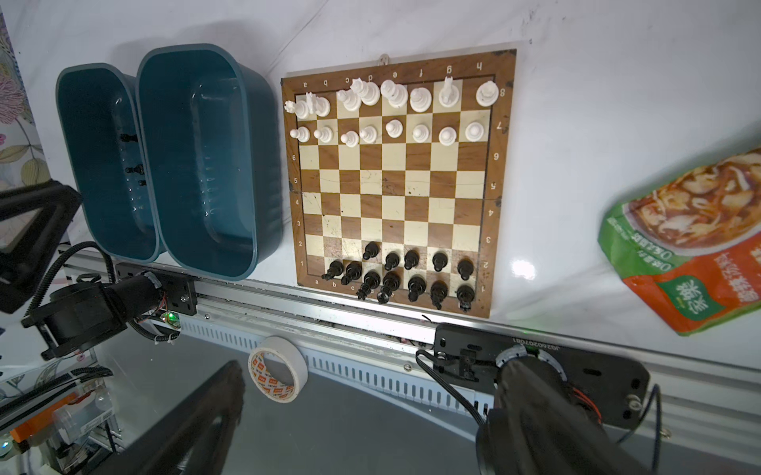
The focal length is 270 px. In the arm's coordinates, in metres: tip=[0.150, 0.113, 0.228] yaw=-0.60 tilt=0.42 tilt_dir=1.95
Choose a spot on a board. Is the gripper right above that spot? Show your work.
Board: at (402, 193)
Where the gripper would land: (435, 231)
Gap right in the picture ≈ -0.036 m
Gap up in the picture ≈ 0.036 m
Picture right, in the arm's axes = (cos(yaw), sin(yaw)) = (cos(-0.60), sin(-0.60)) = (0.825, -0.565)
Picture up, in the arm's axes = (-sin(yaw), cos(yaw)) = (0.565, 0.825)
Move = gap right * picture right + gap up * picture up = -0.036 * (0.825, -0.565) + 0.036 * (0.565, 0.825) = (-0.009, 0.050) m
Goal = tip + move = (0.150, 0.113) + (-0.009, 0.050) = (0.141, 0.163) m
Length of the move = sqrt((-0.009)^2 + 0.050^2) = 0.051 m
Lined up (within 0.02 m)? 0.051 >= 0.02, so no
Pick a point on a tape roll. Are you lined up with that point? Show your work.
Tape roll: at (281, 391)
Where the gripper would land: (435, 231)
Gap right in the picture ≈ -0.227 m
Gap up in the picture ≈ -0.269 m
Picture right, in the arm's axes = (cos(yaw), sin(yaw)) = (cos(-0.60), sin(-0.60)) = (0.825, -0.565)
Picture up, in the arm's axes = (-sin(yaw), cos(yaw)) = (0.565, 0.825)
Move = gap right * picture right + gap up * picture up = -0.227 * (0.825, -0.565) + (-0.269) * (0.565, 0.825) = (-0.339, -0.094) m
Goal = tip + move = (0.150, 0.113) + (-0.339, -0.094) = (-0.189, 0.019) m
Length of the move = sqrt((-0.339)^2 + (-0.094)^2) = 0.352 m
Lined up (within 0.02 m)? 0.352 >= 0.02, so no
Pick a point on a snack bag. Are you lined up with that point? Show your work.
Snack bag: at (680, 240)
Where the gripper would land: (435, 231)
Gap right in the picture ≈ 0.192 m
Gap up in the picture ≈ 0.009 m, after correcting for the viewing angle (in raw pixels, the point is below the landing spot)
Picture right, in the arm's axes = (cos(yaw), sin(yaw)) = (cos(-0.60), sin(-0.60)) = (0.825, -0.565)
Picture up, in the arm's axes = (-sin(yaw), cos(yaw)) = (0.565, 0.825)
Move = gap right * picture right + gap up * picture up = 0.192 * (0.825, -0.565) + 0.009 * (0.565, 0.825) = (0.163, -0.101) m
Goal = tip + move = (0.150, 0.113) + (0.163, -0.101) = (0.313, 0.012) m
Length of the move = sqrt(0.163^2 + (-0.101)^2) = 0.192 m
Lined up (within 0.02 m)? 0.192 >= 0.02, so no
